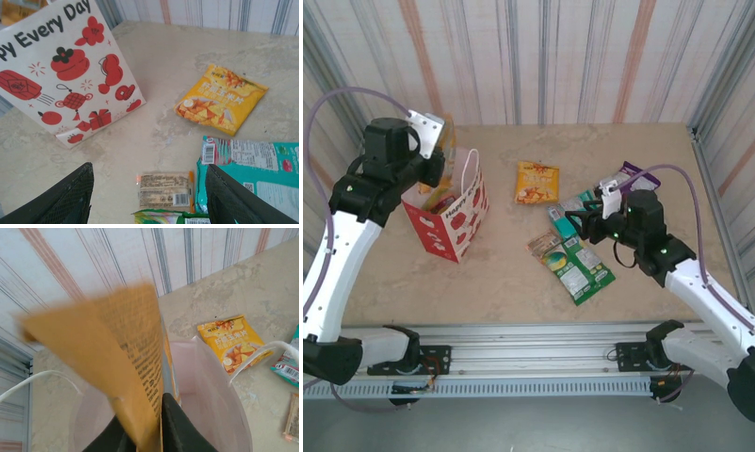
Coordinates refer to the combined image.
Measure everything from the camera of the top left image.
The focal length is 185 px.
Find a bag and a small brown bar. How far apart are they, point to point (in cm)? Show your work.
Bag: pixel (60, 70), depth ~ 27.9 cm
Small brown bar: pixel (163, 189), depth ~ 29.0 cm
Gap in the image plane ~ 24.4 cm
Depth gap = 29.0 - 27.9 = 1.1 cm
Straight-line distance = sqrt(gap in the image plane**2 + depth gap**2) = sqrt(24.4**2 + 1.1**2) = 24.4 cm
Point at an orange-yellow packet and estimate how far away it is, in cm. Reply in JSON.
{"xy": [222, 98], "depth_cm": 37.0}
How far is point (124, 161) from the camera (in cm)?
36.1
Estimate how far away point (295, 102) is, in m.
0.335
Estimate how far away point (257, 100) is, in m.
0.350
